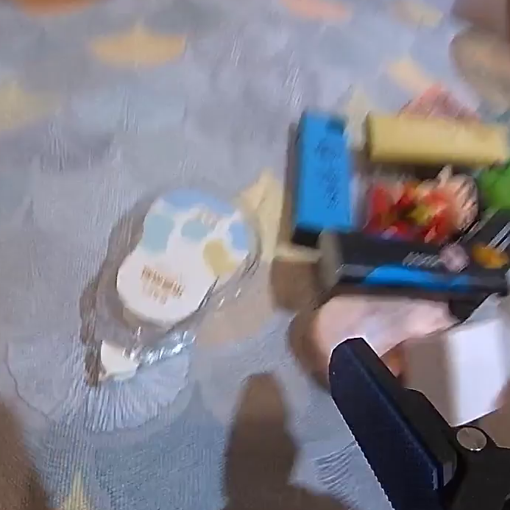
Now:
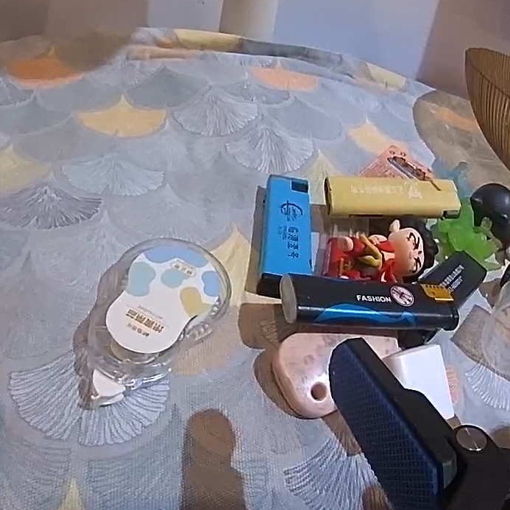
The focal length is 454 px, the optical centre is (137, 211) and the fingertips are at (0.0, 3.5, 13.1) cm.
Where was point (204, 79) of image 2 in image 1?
[228, 7]
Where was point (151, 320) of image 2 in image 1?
[169, 281]
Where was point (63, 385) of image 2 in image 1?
[68, 357]
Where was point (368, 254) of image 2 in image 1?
[414, 209]
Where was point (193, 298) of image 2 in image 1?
[218, 254]
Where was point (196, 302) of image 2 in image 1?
[221, 259]
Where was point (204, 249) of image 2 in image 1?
[231, 195]
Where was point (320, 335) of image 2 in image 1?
[365, 301]
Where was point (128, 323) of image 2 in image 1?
[143, 285]
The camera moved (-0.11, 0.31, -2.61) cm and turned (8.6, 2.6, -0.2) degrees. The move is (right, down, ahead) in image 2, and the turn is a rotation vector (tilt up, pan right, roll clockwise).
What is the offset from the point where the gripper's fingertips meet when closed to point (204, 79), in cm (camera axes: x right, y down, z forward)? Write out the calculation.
In image 1: (228, 7)
Lens distortion: too large to triangulate
Estimated depth ≈ 31.9 cm
Right of the camera ≈ 5.0 cm
Down from the camera ≈ -9.6 cm
From the fingertips = (right, down, depth) - fingertips = (5.0, -9.6, 31.9) - (0.0, 3.5, 13.1) = (5.0, -13.1, 18.8) cm
Between the fingers? no
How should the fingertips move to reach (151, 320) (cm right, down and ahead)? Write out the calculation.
In image 1: (169, 281)
Lens distortion: small
With the camera's turn undone = (169, 281) rotated by (-8.6, -2.6, 0.2) degrees = (149, 353)
Disparity in y = 353 - 320 = 33 px
Pixels from centre = 353 - 211 = 142 px
Depth = (focal length × move down - pixels from centre × move ahead) / disparity = (454 × 0.31 - 142 × (-2.61)) / 33 = (140.74 - (-370.62)) / 33 = 511.36 / 33 = 15.5 cm
Right of the camera = (x - centre x) × depth / focal length = (151 - 137) × 15.5 / 454 = 0.5 cm
Down from the camera = (y - centre y) × depth / focal length = (320 - 211) × 15.5 / 454 = 3.7 cm
From the fingertips = (right, down, depth) - fingertips = (0.5, 3.7, 15.5) - (0.0, 3.5, 13.1) = (0.5, 0.2, 2.4) cm
Between the fingers? no
